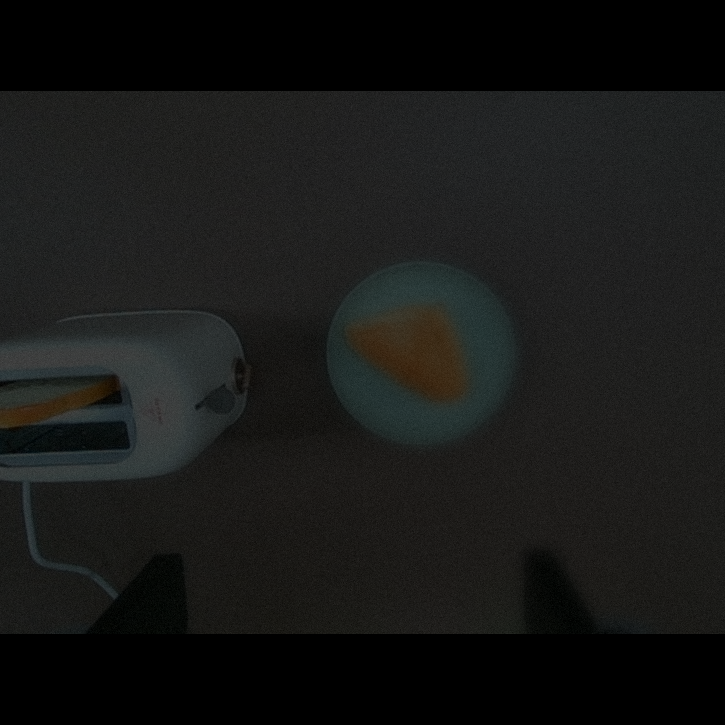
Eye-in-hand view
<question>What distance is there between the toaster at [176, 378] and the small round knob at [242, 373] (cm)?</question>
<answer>About 12.0 centimeters</answer>
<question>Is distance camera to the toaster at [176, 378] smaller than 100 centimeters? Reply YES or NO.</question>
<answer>YES</answer>
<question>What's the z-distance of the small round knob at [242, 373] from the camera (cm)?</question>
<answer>About 61.4 centimeters</answer>
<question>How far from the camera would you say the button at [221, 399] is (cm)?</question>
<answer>About 52.0 centimeters</answer>
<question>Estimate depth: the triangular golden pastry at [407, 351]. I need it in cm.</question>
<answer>About 58.2 centimeters</answer>
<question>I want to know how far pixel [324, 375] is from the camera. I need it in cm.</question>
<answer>About 64.7 centimeters</answer>
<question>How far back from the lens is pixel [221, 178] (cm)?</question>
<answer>About 60.8 centimeters</answer>
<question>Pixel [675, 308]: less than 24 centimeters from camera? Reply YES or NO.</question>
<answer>NO</answer>
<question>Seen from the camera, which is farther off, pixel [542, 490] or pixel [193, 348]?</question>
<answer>Pixel [542, 490]</answer>
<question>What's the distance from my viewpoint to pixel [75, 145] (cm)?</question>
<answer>About 61.7 centimeters</answer>
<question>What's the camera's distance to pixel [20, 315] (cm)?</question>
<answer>About 66.8 centimeters</answer>
